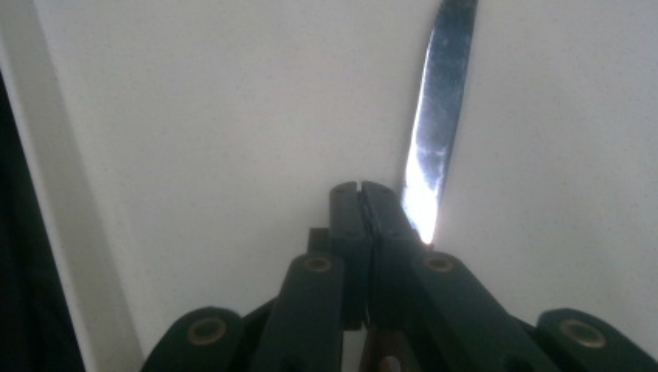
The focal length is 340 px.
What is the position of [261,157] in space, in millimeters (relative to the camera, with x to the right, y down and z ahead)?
(-23, -10, 117)

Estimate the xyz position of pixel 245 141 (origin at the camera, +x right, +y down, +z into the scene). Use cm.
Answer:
(-2.9, -1.6, 11.8)

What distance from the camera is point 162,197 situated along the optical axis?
116 millimetres

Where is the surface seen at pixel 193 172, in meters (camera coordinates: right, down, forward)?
(-0.047, -0.005, 0.117)

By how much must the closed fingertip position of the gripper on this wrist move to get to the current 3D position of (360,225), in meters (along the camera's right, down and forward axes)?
(-0.001, 0.001, -0.033)

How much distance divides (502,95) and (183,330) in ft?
0.397

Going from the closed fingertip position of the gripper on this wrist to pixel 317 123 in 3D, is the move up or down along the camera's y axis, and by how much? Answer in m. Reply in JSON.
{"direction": "up", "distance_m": 0.031}

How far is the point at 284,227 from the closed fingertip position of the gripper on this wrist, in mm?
24

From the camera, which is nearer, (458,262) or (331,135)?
(458,262)

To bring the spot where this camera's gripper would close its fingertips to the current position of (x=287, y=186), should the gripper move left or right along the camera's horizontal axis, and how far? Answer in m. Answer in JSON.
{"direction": "left", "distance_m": 0.023}

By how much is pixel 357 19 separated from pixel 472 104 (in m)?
0.052

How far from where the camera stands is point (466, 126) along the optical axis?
0.118 meters

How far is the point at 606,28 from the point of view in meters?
0.123

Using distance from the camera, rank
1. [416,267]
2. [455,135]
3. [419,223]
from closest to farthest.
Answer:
[416,267] < [419,223] < [455,135]

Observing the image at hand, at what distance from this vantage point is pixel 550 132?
117mm

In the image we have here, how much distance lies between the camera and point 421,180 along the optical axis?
0.320 ft

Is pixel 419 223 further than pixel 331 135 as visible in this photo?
No

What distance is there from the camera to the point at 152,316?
0.110 metres

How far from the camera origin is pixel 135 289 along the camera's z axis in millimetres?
111

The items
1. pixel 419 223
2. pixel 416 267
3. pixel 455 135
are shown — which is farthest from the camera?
pixel 455 135

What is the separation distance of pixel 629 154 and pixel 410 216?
0.084m

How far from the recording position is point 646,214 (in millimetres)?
111

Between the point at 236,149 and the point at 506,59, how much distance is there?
102 mm

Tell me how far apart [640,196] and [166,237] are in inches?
6.31

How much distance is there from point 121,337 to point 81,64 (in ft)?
0.323

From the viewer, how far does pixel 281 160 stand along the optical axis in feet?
0.384
